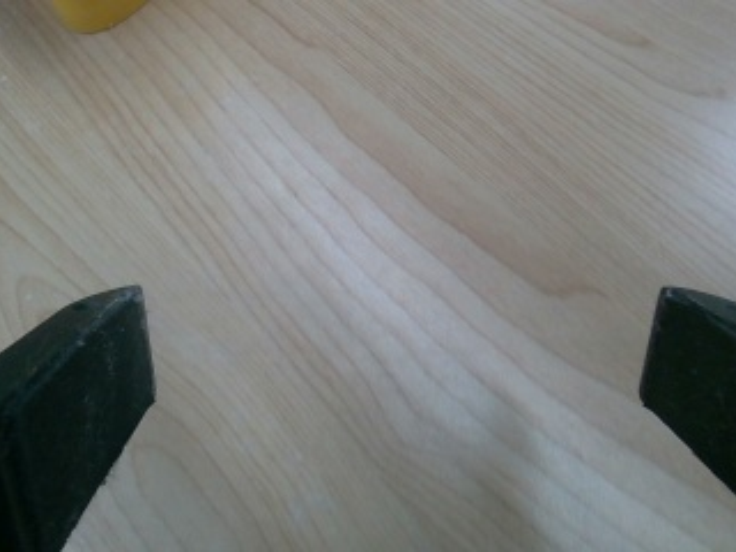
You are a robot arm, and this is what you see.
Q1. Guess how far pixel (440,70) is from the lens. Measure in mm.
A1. 186 mm.

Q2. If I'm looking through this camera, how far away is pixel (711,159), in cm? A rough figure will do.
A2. 17 cm.

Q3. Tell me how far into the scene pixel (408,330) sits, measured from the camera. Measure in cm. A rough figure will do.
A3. 15 cm.

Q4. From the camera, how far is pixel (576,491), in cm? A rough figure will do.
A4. 13 cm.

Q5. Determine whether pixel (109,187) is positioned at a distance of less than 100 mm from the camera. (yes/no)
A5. No.

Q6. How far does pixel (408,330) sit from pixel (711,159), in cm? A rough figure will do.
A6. 12 cm.

